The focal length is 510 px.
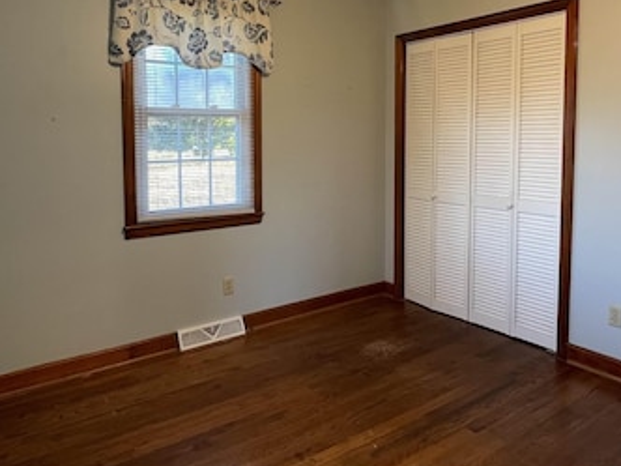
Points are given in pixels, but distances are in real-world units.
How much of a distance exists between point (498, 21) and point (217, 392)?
274 centimetres

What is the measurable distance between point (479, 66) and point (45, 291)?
9.66 feet

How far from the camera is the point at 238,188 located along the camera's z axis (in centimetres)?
334

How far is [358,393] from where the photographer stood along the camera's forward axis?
2.74 metres

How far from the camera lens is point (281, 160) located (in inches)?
137

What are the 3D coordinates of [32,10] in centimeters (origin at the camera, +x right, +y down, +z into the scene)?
(-141, -113, 236)

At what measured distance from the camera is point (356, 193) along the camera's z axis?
12.9 ft

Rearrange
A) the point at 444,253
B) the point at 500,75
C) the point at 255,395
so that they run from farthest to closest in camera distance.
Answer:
the point at 444,253, the point at 500,75, the point at 255,395

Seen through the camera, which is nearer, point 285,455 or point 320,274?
point 285,455

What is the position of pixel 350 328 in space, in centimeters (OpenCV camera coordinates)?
(25, 61, 359)

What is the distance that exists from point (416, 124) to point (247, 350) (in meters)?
2.02

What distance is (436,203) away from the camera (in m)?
3.80

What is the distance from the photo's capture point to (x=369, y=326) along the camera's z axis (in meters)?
3.62

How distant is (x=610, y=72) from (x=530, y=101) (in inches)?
17.8

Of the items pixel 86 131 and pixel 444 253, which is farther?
pixel 444 253

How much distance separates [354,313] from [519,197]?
1.39m

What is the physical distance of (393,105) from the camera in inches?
154

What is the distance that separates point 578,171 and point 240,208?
201 centimetres

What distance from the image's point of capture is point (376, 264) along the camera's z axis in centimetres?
420

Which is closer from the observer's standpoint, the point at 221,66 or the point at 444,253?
the point at 221,66

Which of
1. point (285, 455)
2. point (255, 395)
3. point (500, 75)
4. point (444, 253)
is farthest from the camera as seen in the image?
point (444, 253)

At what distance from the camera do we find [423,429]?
246 cm

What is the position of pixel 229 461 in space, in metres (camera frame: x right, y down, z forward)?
(-0.34, 0.90, 2.19)
